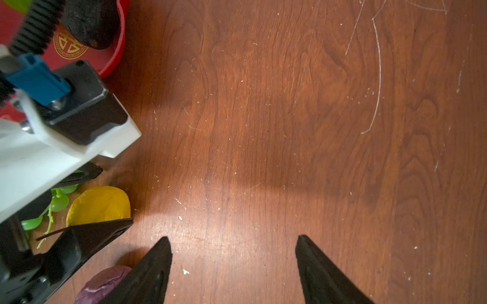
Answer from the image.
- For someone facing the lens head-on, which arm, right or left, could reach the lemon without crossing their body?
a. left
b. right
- b
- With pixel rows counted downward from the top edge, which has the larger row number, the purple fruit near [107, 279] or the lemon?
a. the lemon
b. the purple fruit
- b
